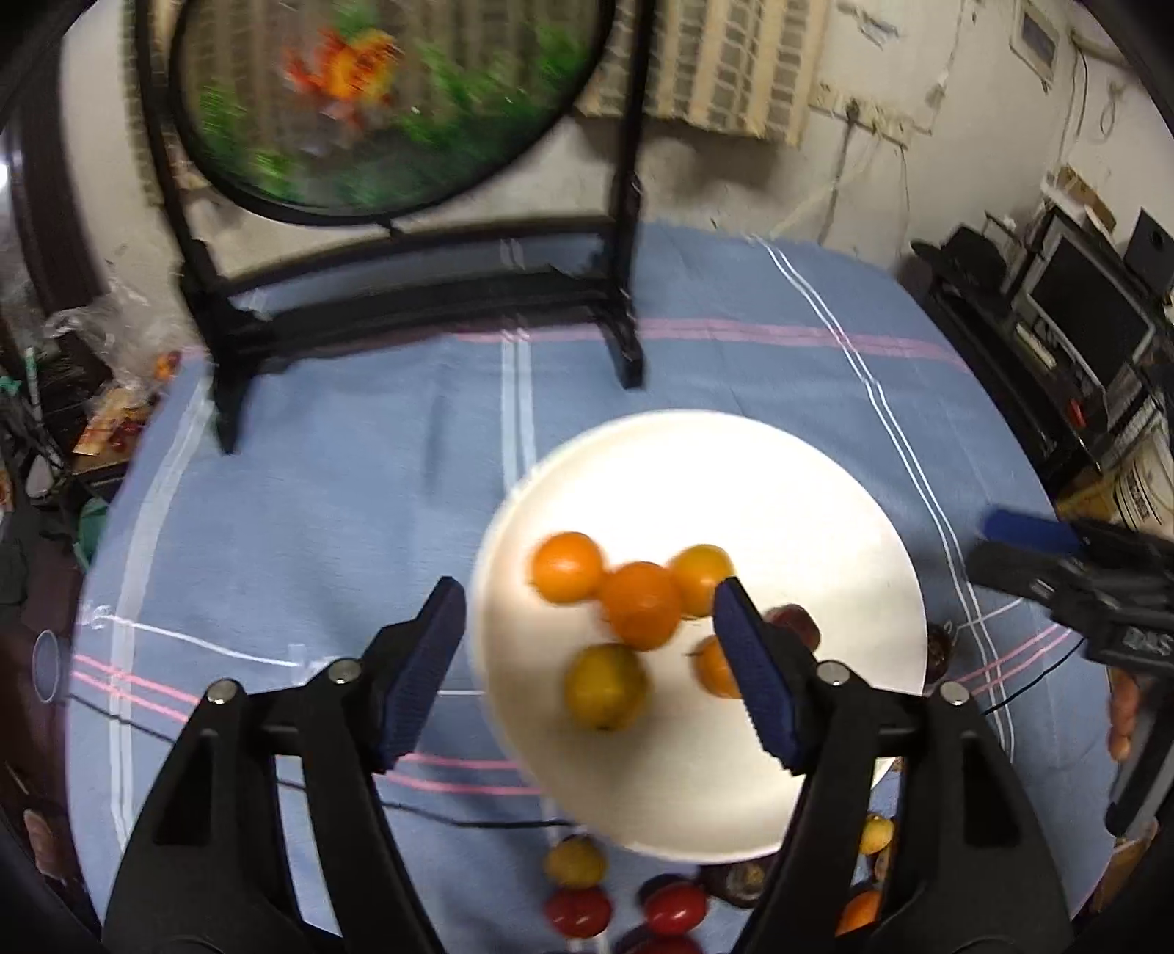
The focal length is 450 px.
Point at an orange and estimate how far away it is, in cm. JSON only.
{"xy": [569, 561], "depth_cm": 21.1}
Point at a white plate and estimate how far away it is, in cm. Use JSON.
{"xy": [682, 787], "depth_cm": 17.4}
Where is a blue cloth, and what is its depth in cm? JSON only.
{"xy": [258, 564], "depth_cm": 22.7}
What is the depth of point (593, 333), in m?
0.380
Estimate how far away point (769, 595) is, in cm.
23.9
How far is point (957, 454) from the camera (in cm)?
30.8
